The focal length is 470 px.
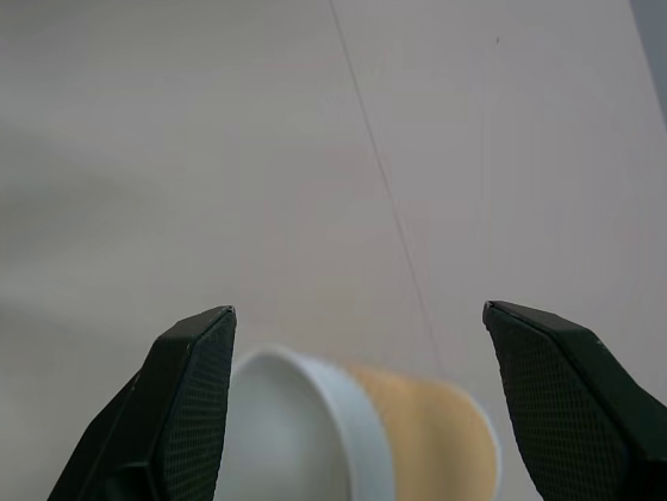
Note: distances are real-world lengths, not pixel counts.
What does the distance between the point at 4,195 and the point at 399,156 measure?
187 millimetres

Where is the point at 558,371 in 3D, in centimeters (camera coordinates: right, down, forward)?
(3.5, 1.9, 7.5)

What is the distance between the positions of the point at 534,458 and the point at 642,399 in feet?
0.079

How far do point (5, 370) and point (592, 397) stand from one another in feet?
0.481

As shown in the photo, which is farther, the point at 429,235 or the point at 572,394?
the point at 429,235

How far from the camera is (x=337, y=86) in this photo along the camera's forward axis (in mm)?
239

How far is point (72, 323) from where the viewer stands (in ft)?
0.466

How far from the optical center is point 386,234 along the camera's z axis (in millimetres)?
245

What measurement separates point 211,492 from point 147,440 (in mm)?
27

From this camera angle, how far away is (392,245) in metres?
0.246

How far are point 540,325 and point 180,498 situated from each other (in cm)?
6.4

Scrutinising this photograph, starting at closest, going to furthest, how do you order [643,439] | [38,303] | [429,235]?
[643,439]
[38,303]
[429,235]

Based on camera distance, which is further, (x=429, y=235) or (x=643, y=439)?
(x=429, y=235)

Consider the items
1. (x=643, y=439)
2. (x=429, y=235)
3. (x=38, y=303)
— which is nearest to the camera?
(x=643, y=439)

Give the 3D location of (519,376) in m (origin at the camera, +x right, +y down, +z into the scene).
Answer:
(0.035, 0.024, 0.089)

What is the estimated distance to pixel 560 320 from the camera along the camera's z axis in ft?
0.279

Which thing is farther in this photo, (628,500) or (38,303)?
(38,303)

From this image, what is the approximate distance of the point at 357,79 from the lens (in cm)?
25.0

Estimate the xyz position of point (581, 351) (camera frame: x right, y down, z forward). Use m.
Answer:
(0.039, 0.016, 0.074)

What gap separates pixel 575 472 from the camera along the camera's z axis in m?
0.070

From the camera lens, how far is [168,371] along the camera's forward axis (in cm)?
6.8

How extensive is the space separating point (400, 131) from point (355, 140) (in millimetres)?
36

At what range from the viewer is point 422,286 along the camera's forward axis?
25.5cm
